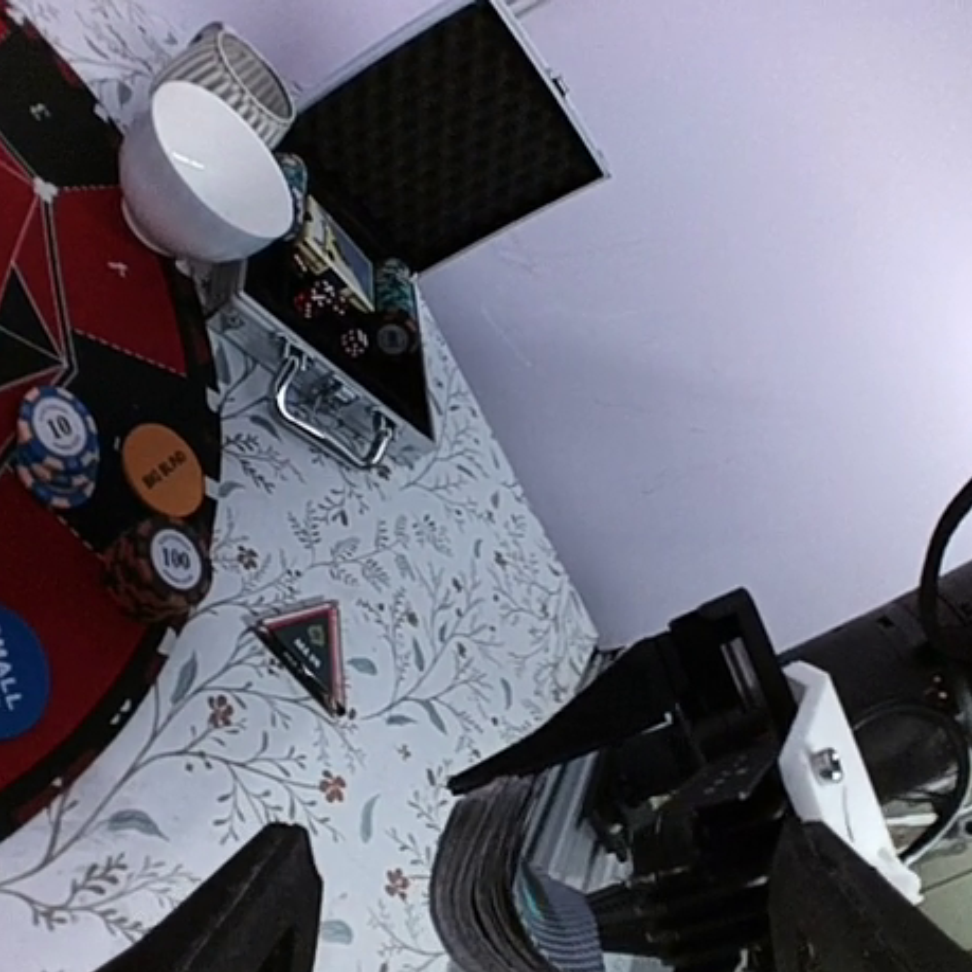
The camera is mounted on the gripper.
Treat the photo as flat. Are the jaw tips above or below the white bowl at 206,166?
below

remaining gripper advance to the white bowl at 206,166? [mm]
370mm

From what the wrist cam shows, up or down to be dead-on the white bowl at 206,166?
up

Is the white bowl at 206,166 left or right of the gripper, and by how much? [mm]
209mm to the left

